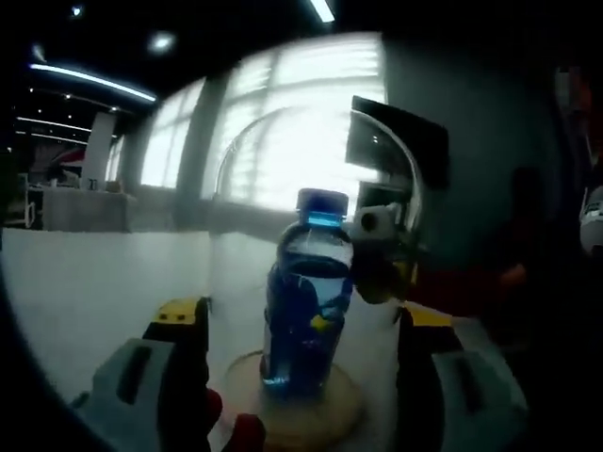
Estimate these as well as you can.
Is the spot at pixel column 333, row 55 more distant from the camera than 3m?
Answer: no
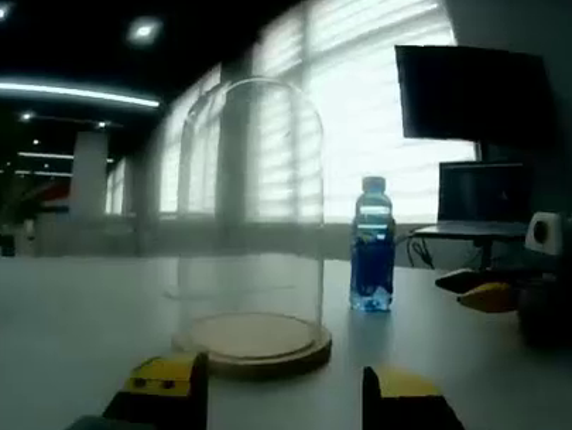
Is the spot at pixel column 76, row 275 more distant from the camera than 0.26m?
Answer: yes
